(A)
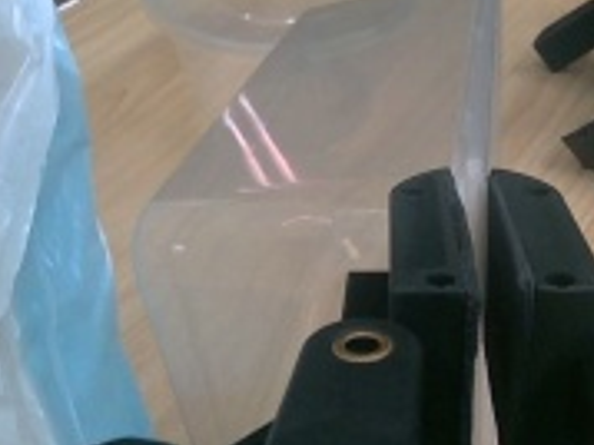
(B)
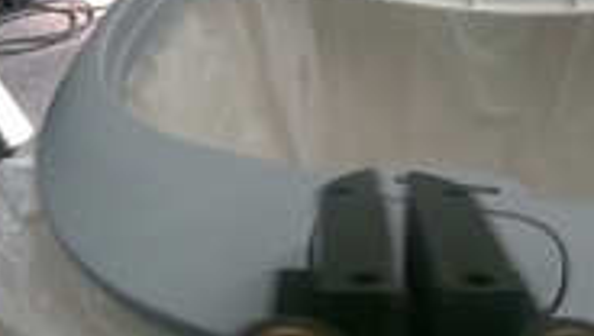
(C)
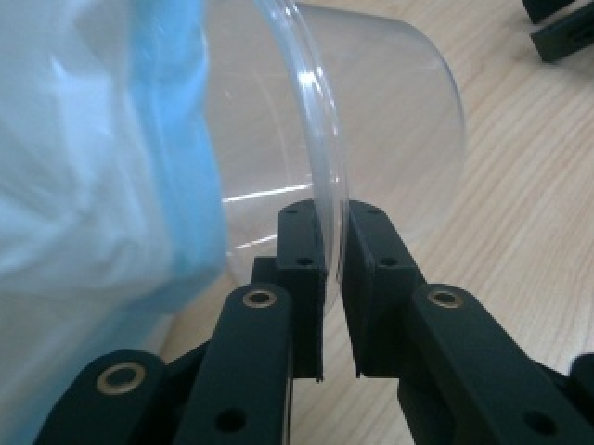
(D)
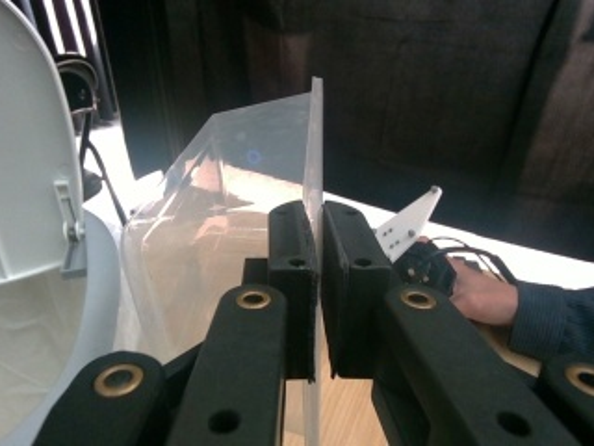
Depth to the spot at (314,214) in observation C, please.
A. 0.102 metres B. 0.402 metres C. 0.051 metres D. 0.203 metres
A.
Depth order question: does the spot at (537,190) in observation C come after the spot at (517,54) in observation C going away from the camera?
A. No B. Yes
A.
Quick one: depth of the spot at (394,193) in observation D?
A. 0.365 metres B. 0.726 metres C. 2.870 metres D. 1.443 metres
D.
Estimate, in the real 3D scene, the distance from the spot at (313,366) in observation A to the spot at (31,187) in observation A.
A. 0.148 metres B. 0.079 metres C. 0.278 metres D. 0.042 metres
B.
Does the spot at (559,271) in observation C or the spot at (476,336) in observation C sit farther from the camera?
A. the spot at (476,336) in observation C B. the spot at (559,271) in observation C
B.
